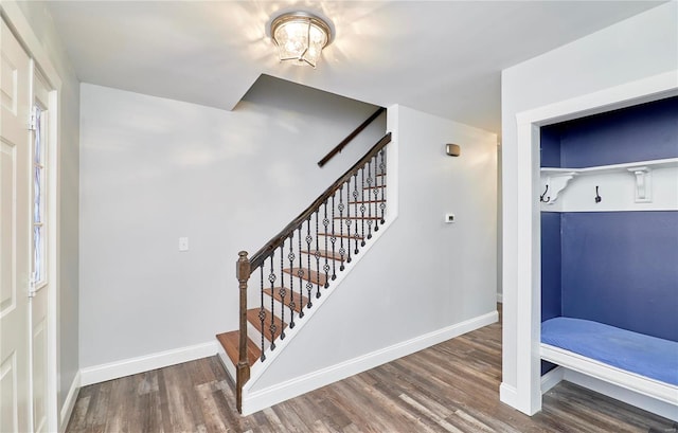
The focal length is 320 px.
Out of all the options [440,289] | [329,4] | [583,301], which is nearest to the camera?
[329,4]

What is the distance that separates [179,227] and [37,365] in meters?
1.43

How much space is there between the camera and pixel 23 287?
4.48ft

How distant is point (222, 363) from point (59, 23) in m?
2.60

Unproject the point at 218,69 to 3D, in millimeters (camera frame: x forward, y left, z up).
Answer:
(2229, 843, 1033)

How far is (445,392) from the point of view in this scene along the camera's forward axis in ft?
7.94

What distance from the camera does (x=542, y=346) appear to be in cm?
221

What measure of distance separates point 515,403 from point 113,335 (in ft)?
10.2

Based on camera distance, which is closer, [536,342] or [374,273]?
[536,342]

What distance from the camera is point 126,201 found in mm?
2625

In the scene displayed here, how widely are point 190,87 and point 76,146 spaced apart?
93 cm

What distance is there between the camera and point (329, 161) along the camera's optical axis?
12.1 ft

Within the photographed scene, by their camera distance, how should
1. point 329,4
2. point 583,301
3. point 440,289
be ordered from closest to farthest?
point 329,4, point 583,301, point 440,289

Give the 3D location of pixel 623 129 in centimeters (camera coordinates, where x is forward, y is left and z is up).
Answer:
(240, -215, 66)

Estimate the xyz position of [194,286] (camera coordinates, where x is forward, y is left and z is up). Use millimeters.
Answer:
(2900, 1320, -638)

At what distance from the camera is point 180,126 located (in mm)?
2842

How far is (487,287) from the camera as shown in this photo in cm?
385

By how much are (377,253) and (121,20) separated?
234cm

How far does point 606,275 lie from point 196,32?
3337 millimetres

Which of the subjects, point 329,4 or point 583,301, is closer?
point 329,4

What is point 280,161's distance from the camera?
3.34 m

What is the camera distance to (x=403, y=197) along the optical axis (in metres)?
3.04

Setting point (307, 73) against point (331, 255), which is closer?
point (307, 73)
